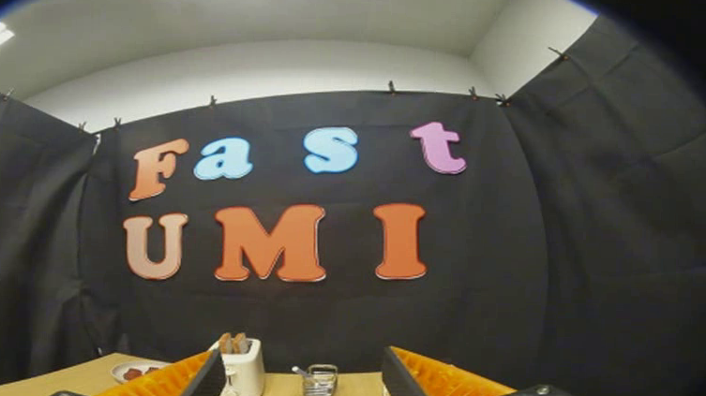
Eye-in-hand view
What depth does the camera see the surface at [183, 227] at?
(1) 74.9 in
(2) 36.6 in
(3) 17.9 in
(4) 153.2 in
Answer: (2)
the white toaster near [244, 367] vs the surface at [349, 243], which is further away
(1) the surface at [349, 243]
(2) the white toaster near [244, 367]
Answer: (1)
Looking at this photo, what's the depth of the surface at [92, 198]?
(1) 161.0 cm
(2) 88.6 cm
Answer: (2)
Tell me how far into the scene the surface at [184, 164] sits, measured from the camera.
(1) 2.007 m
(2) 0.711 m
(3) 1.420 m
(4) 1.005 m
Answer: (4)
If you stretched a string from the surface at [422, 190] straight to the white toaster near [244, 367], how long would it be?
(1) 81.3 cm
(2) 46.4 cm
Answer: (1)
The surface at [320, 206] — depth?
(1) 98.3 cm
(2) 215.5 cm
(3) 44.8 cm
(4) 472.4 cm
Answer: (1)
